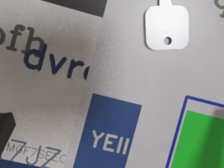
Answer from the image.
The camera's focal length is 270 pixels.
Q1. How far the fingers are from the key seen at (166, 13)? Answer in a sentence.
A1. The Euclidean distance from the gripper fingertips to the key seen at (166, 13) is 0.049 metres.

